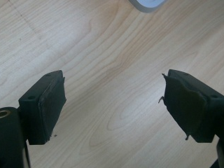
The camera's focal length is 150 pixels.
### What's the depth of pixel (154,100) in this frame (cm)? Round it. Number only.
21

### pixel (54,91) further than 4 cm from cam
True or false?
True.

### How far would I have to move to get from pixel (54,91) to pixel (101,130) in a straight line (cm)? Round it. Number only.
12

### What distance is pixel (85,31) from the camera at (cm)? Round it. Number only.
21

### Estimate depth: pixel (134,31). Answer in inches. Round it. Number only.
9

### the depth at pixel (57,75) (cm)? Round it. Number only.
10

